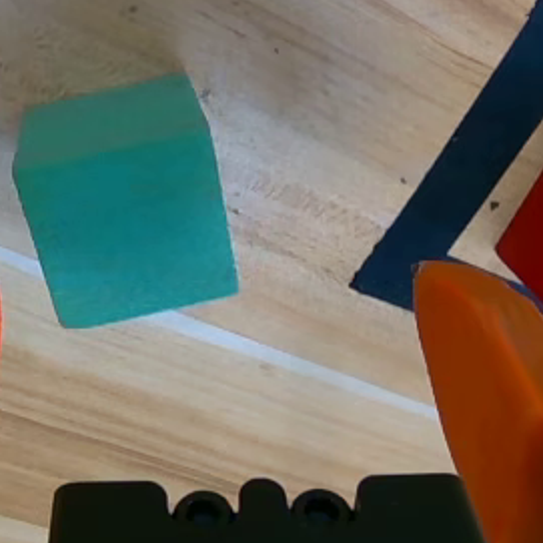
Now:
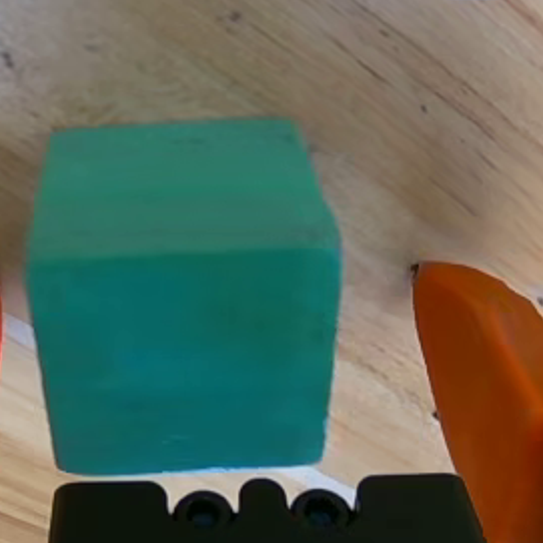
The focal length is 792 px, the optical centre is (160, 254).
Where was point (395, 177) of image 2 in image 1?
[270, 103]
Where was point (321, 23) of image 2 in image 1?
[191, 3]
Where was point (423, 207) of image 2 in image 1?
[296, 122]
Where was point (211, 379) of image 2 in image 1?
[148, 237]
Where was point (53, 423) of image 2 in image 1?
[51, 288]
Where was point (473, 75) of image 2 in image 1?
[304, 21]
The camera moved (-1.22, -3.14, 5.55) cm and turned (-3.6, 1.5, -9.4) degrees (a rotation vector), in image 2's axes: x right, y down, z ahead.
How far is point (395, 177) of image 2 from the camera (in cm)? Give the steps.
In image 1: (270, 103)
Lens distortion: small
Corrected for the turn = (270, 103) rotated by (3.6, -1.5, 9.4) degrees = (278, 70)
Disparity in x = 278 - 395 = -117 px
Pixels from centre = 278 - 160 = 118 px
Depth = (focal length · move right - pixels from centre · move ahead) / disparity = (792 · (-1.22) - 118 · 5.55) / (-117) = (-966.24 - 654.9) / (-117) = -1621.14 / (-117) = 13.9 cm
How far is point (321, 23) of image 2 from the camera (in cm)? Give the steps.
In image 1: (191, 3)
Lens distortion: small
Corrected for the turn = (191, 3) rotated by (3.6, -1.5, 9.4) degrees = (216, -45)
Disparity in x = 216 - 321 = -105 px
Pixels from centre = 216 - 160 = 56 px
Depth = (focal length · move right - pixels from centre · move ahead) / disparity = (792 · (-1.22) - 56 · 5.55) / (-105) = (-966.24 - 310.8) / (-105) = -1277.04 / (-105) = 12.2 cm
